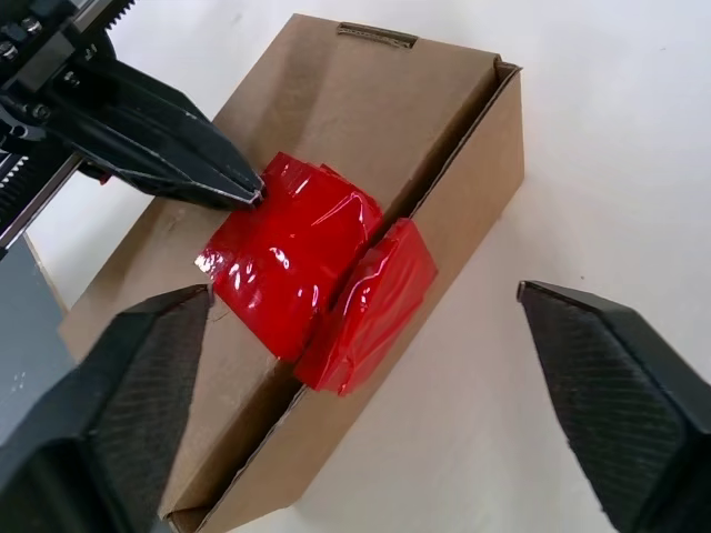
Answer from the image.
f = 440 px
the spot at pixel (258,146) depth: 5.7 in
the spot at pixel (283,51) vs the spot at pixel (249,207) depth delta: 1.2 in
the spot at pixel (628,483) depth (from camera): 2.6 in
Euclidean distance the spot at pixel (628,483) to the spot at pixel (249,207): 4.2 in
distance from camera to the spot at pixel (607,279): 5.7 in
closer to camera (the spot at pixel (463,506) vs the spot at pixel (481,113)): the spot at pixel (481,113)
